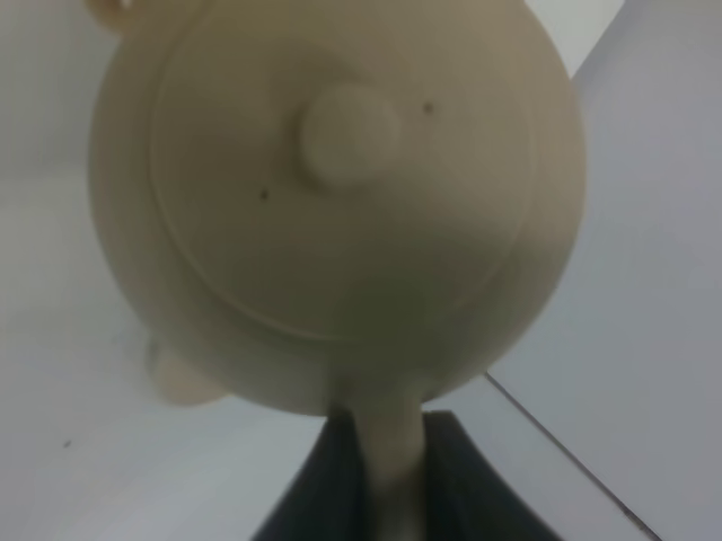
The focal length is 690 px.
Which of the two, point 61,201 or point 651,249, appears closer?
point 61,201

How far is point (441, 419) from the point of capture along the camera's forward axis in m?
0.112

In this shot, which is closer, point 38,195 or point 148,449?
point 38,195

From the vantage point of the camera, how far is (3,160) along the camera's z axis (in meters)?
0.166

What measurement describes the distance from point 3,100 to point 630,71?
42.9cm

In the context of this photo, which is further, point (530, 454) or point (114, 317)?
point (530, 454)

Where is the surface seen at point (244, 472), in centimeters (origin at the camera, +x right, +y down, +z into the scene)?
(-7.9, 13.4, 45.9)

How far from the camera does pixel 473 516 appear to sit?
0.083 metres

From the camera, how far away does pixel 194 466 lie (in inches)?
15.28

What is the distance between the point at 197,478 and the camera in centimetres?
40.5

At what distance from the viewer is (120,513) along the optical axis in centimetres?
35.8

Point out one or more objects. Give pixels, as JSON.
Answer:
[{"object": "squat round matte tan teapot", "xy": [337, 248]}]

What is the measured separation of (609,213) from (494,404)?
0.618ft

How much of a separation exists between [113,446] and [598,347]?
356 millimetres

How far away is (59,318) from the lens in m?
0.220

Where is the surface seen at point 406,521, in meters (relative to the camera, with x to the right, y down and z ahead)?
(0.006, 0.036, 0.100)

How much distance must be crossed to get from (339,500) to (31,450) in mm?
216

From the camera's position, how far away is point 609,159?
0.496 metres
